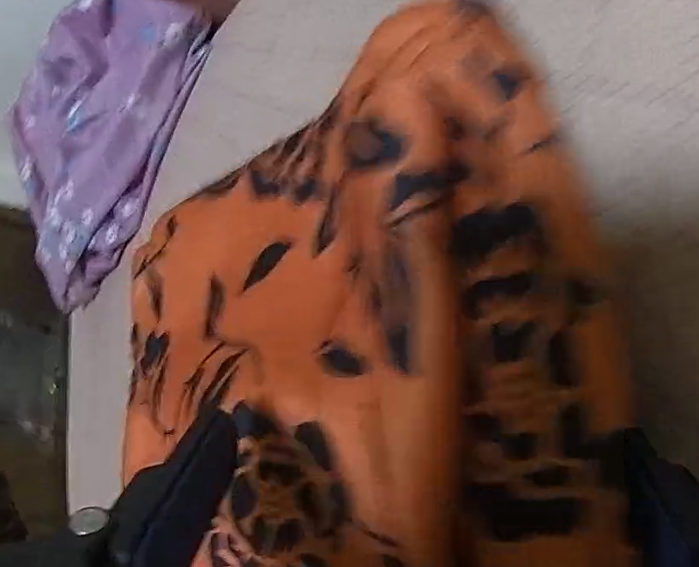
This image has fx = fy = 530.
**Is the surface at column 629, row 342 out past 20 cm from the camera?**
no

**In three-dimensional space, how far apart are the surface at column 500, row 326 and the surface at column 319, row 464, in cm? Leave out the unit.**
4.9

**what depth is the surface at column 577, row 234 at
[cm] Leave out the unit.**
9.8

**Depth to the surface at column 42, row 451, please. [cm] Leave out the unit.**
100.9

